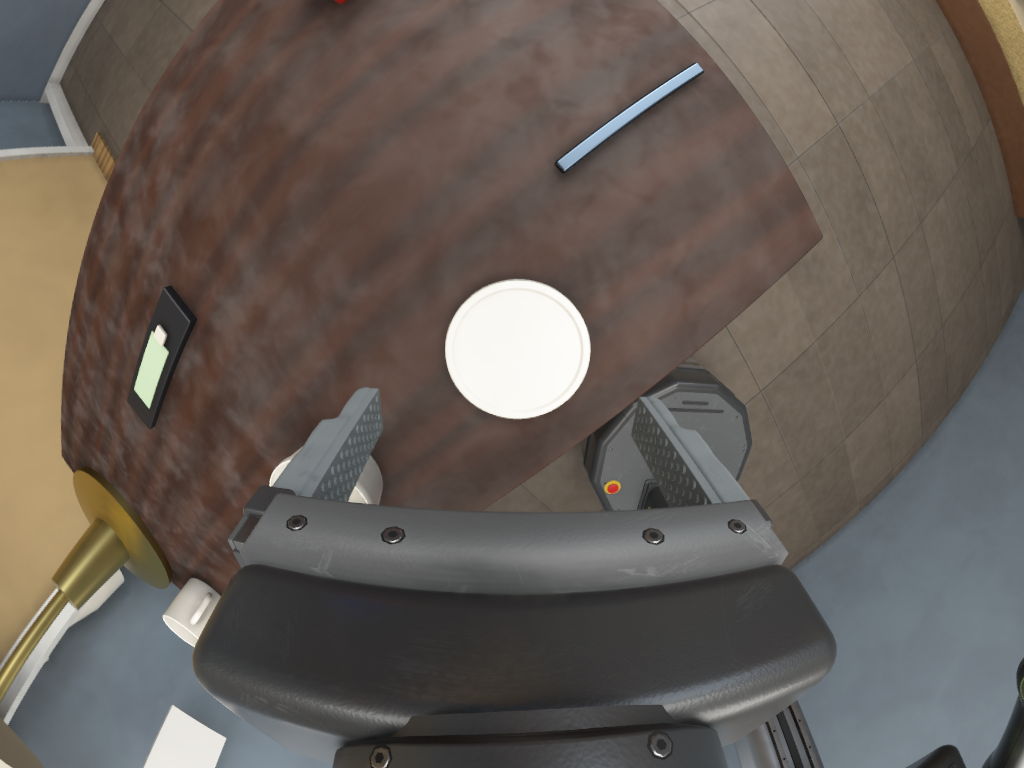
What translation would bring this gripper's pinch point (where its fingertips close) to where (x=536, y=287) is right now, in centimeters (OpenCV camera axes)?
(1.8, -7.8, 9.1)

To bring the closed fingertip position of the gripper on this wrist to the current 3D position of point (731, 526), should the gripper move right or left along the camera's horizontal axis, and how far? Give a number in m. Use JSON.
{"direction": "right", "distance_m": 0.048}

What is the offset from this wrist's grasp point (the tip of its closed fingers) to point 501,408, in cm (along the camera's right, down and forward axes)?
(-0.7, 0.6, 12.8)

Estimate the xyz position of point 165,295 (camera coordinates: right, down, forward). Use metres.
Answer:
(-0.321, -0.082, 0.248)

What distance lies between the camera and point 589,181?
233 mm

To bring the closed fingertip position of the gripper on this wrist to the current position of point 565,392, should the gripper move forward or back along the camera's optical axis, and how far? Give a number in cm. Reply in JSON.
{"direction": "forward", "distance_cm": 12.1}

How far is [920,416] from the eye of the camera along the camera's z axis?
1257 mm

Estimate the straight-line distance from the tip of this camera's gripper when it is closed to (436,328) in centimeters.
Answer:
13.5

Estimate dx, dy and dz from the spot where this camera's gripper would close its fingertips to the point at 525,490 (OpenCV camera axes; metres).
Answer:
(0.050, 0.377, 1.212)

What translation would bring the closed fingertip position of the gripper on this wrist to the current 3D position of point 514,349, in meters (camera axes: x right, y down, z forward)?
(0.003, -0.037, 0.110)

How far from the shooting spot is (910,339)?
1101 millimetres

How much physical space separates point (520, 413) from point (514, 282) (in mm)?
98

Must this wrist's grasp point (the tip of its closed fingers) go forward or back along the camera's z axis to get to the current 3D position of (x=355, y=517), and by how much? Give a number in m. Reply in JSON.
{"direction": "back", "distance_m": 0.094}

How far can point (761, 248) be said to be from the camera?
0.24m

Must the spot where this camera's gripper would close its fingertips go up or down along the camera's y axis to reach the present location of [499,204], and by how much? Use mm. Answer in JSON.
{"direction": "up", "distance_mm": 134}

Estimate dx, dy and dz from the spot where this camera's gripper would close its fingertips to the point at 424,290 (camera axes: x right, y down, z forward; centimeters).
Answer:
(-6.1, -7.9, 10.1)

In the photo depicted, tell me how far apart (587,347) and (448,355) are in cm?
9.9

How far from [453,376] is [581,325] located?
9.9 cm

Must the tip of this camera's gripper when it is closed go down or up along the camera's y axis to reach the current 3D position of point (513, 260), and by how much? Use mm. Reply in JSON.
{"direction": "up", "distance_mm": 97}

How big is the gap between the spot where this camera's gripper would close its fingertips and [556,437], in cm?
15.3
